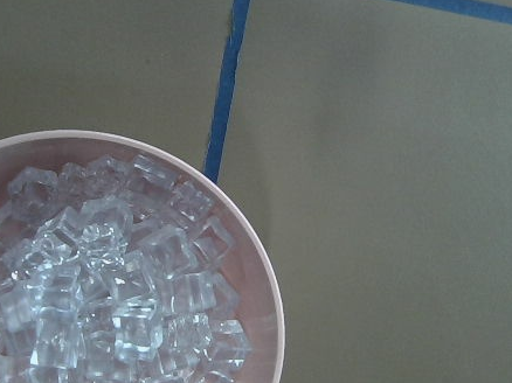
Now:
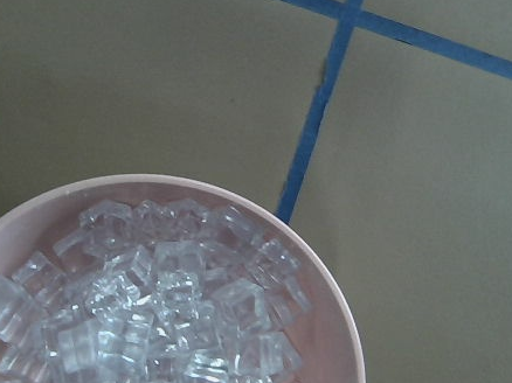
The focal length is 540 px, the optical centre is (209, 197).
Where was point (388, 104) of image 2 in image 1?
[298, 45]
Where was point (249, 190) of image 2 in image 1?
[176, 146]
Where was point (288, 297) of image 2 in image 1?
[215, 237]
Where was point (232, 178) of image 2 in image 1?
[157, 136]
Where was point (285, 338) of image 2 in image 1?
[217, 276]
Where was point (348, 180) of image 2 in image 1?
[270, 123]
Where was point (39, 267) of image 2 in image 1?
out of view
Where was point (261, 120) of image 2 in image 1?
[177, 77]
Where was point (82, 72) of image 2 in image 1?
[0, 53]
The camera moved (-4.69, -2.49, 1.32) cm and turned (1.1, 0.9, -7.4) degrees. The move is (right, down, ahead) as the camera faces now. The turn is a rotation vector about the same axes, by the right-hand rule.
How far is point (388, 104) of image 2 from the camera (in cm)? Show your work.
Match in image 1: (298, 45)
Lens distortion: small
With the camera's turn undone = (298, 45) rotated by (-1.1, -0.9, 7.4) degrees = (307, 69)
Shift in x = 307 - 388 = -81 px
Pixels from centre = 307 - 209 = 98 px
Depth = (focal length · move right - pixels from centre · move ahead) / shift = (540 · (-4.69) - 98 · 1.32) / (-81) = (-2532.6 - 129.36) / (-81) = -2661.96 / (-81) = 32.9 cm
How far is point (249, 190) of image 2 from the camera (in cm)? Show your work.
Match in image 1: (176, 146)
Lens distortion: small
With the camera's turn undone = (176, 146) rotated by (-1.1, -0.9, 7.4) degrees = (174, 152)
Shift in x = 174 - 249 = -75 px
Pixels from centre = 174 - 209 = -35 px
Depth = (focal length · move right - pixels from centre · move ahead) / shift = (540 · (-4.69) - (-35) · 1.32) / (-75) = (-2532.6 - (-46.2)) / (-75) = -2486.4 / (-75) = 33.2 cm
